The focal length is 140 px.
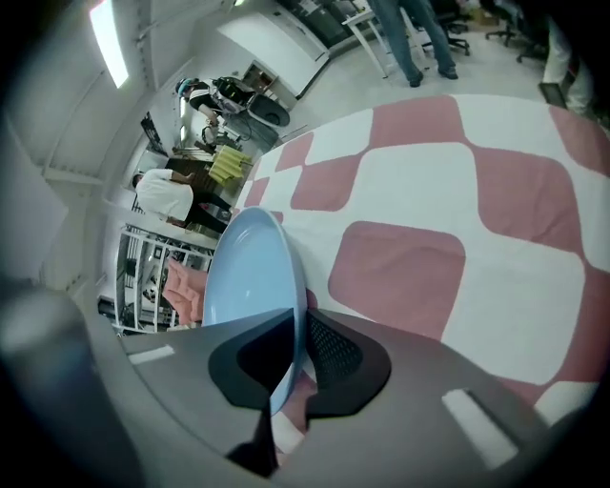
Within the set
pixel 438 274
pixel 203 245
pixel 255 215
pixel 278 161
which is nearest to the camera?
pixel 438 274

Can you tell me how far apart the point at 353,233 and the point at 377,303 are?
53 millimetres

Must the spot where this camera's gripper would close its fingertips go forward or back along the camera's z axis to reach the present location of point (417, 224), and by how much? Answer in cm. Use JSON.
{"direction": "back", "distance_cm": 2.9}

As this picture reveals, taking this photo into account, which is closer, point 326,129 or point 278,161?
point 326,129

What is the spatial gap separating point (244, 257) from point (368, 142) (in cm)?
19.2

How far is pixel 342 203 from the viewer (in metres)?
0.123

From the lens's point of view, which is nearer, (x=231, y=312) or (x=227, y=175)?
(x=231, y=312)

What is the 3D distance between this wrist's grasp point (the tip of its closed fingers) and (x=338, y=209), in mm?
89

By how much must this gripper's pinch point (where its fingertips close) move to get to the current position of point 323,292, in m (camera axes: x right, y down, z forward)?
(0.021, -0.010, 0.005)

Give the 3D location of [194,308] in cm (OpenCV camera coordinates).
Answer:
(-140.0, 87.4, 144.5)

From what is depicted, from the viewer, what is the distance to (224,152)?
2.059 metres

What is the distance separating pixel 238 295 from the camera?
0.571 feet

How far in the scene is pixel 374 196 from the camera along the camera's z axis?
10.4cm

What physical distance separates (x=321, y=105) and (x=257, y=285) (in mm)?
2534

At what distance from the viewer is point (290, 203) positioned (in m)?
0.178

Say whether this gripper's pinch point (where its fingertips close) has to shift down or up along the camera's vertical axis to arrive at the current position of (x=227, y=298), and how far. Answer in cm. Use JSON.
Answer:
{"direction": "down", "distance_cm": 3.3}

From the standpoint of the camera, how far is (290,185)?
190mm

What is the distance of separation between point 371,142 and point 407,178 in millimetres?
58

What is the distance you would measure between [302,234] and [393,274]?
3.60 inches

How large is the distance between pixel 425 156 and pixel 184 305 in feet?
7.839

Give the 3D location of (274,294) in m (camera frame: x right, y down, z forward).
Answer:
(-0.031, 0.056, 0.136)

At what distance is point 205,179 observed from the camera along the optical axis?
4247 mm

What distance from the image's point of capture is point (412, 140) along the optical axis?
3.49 inches

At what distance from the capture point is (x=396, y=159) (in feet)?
0.318

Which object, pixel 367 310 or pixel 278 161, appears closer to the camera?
pixel 367 310

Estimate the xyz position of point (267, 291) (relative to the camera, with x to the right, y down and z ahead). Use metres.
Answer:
(-0.041, 0.055, 0.143)

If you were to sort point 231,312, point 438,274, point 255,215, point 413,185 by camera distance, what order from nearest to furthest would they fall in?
1. point 438,274
2. point 413,185
3. point 255,215
4. point 231,312
